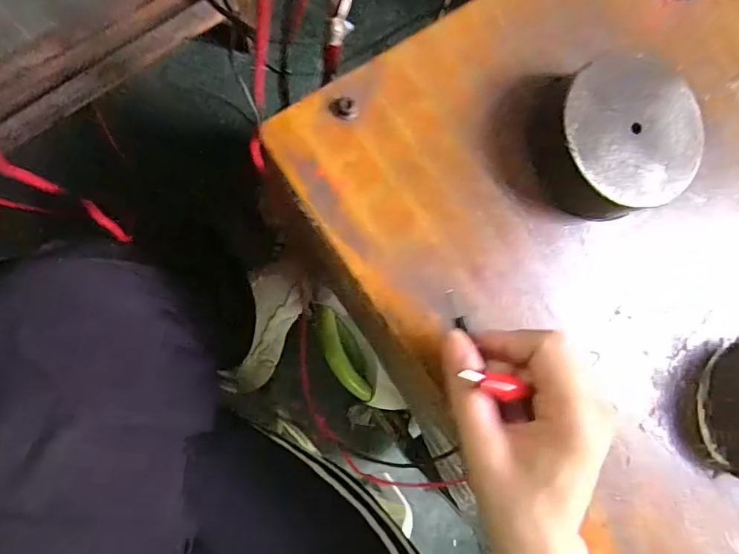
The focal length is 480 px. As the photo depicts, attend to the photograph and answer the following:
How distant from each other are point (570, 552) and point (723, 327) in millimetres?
191

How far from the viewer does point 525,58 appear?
11.65 inches

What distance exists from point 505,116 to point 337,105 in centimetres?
10.4

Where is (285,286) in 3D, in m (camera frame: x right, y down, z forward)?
(-0.123, 0.014, 0.712)

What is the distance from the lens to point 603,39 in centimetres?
33.9

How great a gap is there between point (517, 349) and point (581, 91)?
0.148 metres

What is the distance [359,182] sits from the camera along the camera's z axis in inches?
11.08

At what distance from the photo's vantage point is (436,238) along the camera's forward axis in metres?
0.289

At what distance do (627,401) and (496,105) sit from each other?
202 millimetres

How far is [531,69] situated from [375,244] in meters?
0.144

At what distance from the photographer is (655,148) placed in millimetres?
277

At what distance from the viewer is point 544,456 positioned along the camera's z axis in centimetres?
22.3

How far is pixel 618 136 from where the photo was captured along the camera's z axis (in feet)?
0.902

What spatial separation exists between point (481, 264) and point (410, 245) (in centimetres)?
4.6

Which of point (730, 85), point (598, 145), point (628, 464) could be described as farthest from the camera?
point (730, 85)

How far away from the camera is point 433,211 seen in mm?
289

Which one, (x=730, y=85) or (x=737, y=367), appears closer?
(x=737, y=367)

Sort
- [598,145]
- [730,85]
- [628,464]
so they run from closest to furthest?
[598,145] → [628,464] → [730,85]

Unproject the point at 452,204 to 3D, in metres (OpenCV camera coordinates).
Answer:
(0.050, -0.043, 0.291)

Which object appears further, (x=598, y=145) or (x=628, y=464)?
(x=628, y=464)

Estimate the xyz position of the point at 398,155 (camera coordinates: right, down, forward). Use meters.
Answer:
(0.017, -0.072, 0.286)

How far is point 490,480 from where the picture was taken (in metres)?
0.232

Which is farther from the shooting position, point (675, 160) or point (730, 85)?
point (730, 85)
